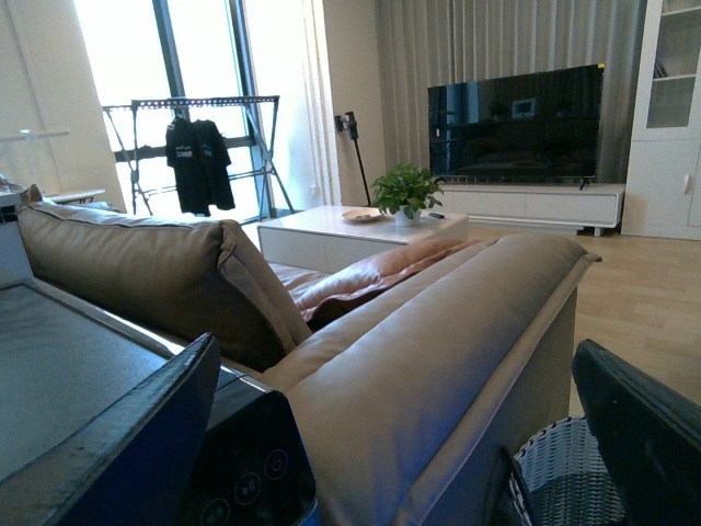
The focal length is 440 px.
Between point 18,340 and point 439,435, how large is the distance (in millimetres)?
452

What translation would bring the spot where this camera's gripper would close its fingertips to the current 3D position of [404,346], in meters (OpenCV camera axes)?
(0.062, 0.084, 0.479)

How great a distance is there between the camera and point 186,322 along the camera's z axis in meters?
0.649

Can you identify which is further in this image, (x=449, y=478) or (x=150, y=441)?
(x=449, y=478)

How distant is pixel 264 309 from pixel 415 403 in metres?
0.266

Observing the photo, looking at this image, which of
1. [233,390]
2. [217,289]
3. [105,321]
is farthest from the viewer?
[217,289]

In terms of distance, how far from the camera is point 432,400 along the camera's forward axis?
52.3 centimetres

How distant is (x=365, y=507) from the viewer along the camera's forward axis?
38.6 centimetres

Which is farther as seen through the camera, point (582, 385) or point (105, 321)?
point (105, 321)

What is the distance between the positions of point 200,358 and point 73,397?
283 millimetres

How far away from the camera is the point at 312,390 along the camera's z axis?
19.23 inches

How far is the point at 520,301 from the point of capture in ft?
2.573

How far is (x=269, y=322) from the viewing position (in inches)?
25.63

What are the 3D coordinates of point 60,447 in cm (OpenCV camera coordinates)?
(-4.2, 2.6, 6.3)

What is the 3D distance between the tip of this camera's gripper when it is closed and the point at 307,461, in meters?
0.220

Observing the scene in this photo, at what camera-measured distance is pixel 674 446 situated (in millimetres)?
71

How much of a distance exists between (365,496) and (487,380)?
30.6 cm

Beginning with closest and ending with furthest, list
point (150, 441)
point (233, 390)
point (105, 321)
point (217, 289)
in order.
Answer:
1. point (150, 441)
2. point (233, 390)
3. point (105, 321)
4. point (217, 289)

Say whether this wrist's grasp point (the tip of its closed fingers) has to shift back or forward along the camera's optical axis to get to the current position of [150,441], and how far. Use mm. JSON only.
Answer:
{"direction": "back", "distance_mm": 30}

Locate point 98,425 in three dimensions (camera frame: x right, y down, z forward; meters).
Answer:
(-0.041, 0.025, 0.070)

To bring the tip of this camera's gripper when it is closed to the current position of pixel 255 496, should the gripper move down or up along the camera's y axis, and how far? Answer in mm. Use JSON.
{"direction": "down", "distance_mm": 117}

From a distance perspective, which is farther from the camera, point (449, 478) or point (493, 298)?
point (493, 298)

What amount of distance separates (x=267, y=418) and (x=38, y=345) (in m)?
0.269

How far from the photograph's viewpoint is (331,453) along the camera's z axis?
1.329 feet

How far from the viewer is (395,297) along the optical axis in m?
0.767

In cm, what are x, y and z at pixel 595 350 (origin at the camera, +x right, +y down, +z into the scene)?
(5.2, 1.7, 9.2)

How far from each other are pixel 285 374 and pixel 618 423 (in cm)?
49.9
